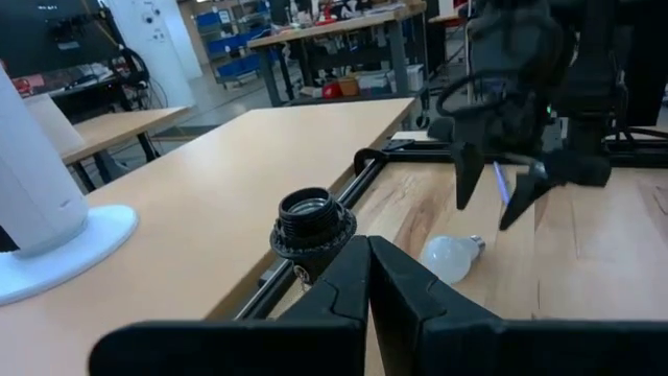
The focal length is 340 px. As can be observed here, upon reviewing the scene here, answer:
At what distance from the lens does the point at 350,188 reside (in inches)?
25.11

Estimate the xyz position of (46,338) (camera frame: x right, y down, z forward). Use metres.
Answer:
(-0.391, 0.199, 0.450)

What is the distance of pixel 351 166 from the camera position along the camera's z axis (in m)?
0.747

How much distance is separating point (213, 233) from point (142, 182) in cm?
45.3

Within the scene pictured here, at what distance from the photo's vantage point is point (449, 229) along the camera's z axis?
0.495 meters

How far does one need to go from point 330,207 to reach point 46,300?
589 mm

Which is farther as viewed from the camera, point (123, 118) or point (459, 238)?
point (123, 118)

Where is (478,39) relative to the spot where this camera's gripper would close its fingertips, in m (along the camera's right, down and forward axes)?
(0.115, -0.153, 0.186)

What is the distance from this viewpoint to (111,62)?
2099mm

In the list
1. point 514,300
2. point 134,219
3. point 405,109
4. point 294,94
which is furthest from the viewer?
point 294,94

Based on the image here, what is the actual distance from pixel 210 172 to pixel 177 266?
39.3cm

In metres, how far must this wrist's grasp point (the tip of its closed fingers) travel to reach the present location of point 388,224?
0.436

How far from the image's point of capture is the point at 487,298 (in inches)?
14.82

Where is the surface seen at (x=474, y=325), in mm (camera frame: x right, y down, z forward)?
(18, 17, 43)

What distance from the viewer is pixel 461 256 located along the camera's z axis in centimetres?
41.2

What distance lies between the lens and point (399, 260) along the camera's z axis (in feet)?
0.276

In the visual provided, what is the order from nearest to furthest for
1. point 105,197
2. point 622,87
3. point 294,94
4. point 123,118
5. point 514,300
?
point 514,300, point 622,87, point 105,197, point 123,118, point 294,94

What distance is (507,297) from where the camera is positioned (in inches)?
14.69

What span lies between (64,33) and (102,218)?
192.0cm

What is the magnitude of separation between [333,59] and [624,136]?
2776mm

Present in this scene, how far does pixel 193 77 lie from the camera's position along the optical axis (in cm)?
497.9

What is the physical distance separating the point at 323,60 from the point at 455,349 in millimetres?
3354

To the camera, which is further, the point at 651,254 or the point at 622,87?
the point at 622,87

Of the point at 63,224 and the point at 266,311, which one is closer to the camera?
the point at 266,311

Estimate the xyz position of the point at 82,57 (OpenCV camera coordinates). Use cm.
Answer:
(-153.5, -80.6, 202.0)

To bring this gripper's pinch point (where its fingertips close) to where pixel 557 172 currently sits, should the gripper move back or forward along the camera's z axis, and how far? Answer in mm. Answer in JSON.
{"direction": "forward", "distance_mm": 199}

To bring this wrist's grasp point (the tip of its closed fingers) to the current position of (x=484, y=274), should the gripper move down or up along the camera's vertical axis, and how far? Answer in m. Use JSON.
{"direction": "down", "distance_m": 0.081}
